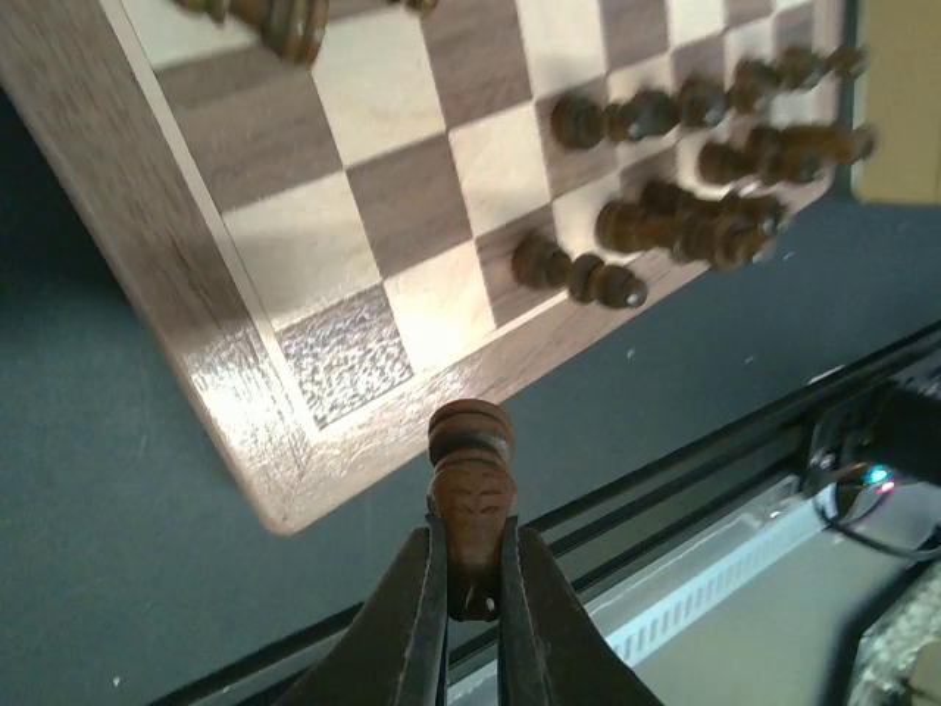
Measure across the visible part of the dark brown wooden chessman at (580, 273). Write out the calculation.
Real size ≈ 1.3 cm
Edge pixels: (572, 298), (588, 253)
Apparent size = √((588 - 572)² + (298 - 253)²) = 48 px
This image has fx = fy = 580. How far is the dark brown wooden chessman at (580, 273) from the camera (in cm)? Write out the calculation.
Depth = focal length · real size / apparent size = 580 · 1.3 / 48 = 15.7 cm
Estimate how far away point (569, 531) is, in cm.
26.8
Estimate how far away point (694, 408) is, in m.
0.306
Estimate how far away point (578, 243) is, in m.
0.189
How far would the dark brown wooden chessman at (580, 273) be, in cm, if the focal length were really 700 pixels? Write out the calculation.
Depth = focal length · real size / apparent size = 700 · 1.3 / 48 = 19.0 cm
